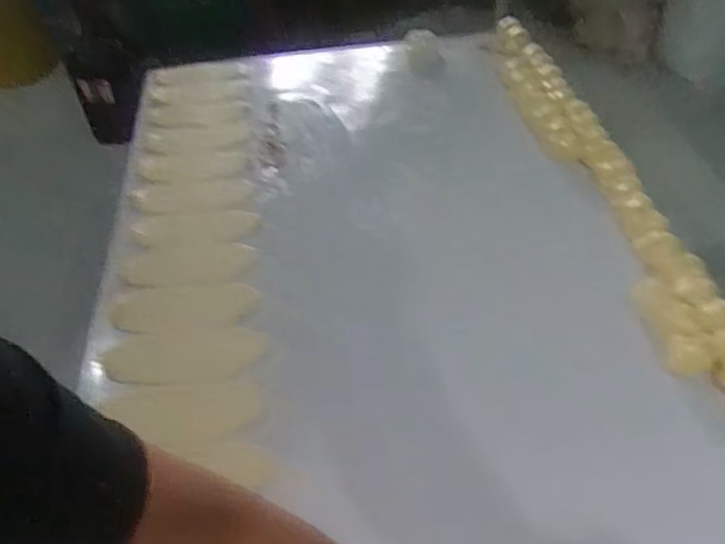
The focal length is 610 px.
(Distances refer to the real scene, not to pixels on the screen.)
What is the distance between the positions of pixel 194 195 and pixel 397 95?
0.429 meters

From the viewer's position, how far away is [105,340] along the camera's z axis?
29.90 inches

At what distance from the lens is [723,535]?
582 mm

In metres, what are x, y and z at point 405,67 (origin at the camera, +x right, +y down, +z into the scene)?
(0.089, -0.422, 1.255)

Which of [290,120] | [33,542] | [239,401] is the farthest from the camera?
[290,120]

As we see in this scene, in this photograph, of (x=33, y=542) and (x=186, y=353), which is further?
(x=186, y=353)

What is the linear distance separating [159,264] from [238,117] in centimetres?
39.1

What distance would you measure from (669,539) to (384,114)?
0.778 m

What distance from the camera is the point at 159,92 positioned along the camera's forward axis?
3.917ft

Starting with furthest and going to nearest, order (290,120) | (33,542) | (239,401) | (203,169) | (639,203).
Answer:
1. (290,120)
2. (203,169)
3. (639,203)
4. (239,401)
5. (33,542)

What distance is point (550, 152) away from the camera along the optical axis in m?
0.960

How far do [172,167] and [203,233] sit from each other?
18.5 centimetres

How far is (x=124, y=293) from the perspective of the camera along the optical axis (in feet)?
2.662

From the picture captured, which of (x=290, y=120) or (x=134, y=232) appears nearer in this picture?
(x=134, y=232)

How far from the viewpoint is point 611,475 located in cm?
65.7

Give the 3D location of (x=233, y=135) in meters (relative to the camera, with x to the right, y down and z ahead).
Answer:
(-0.229, -0.242, 1.078)

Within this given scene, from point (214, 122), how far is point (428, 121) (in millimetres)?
384

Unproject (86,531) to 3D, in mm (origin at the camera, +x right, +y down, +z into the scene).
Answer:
(-147, 138, 324)

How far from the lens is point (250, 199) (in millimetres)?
962

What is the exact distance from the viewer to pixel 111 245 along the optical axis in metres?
0.894

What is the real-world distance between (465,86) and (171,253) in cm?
61.2

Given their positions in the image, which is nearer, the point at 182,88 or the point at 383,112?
the point at 383,112

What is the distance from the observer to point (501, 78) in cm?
113.7
